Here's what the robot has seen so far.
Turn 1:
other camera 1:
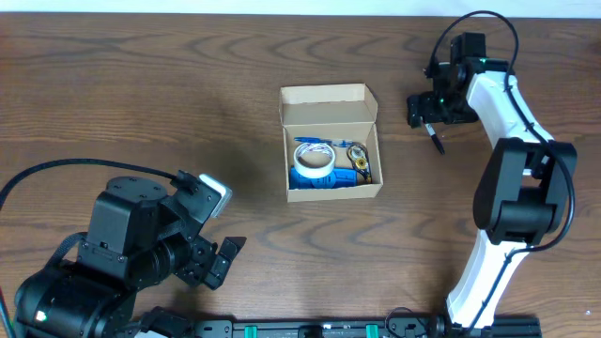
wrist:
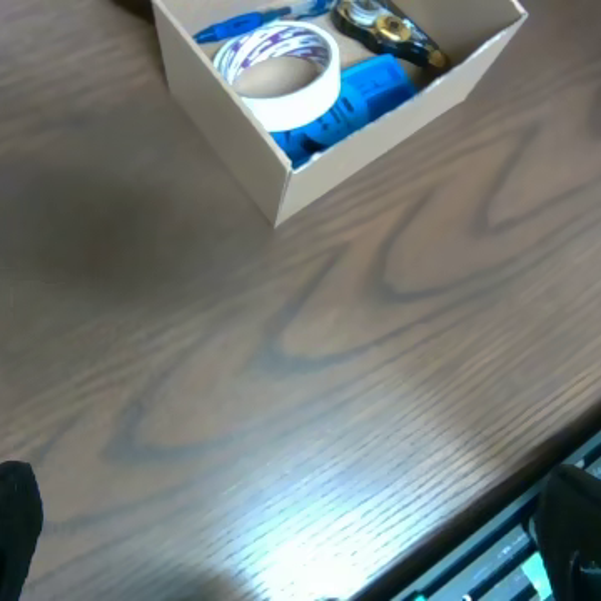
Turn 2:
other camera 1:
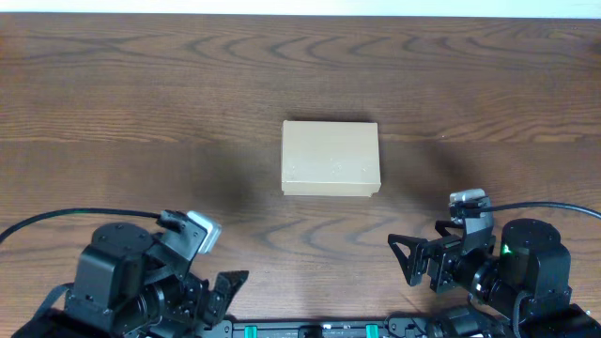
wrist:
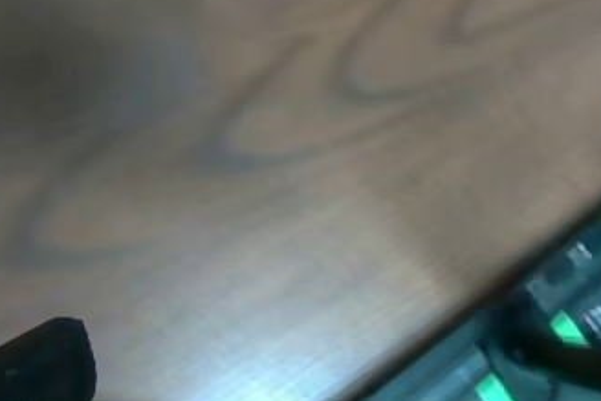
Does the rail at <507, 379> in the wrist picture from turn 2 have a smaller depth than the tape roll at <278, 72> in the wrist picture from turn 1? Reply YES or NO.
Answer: YES
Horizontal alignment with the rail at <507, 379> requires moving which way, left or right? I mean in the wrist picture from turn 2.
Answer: right
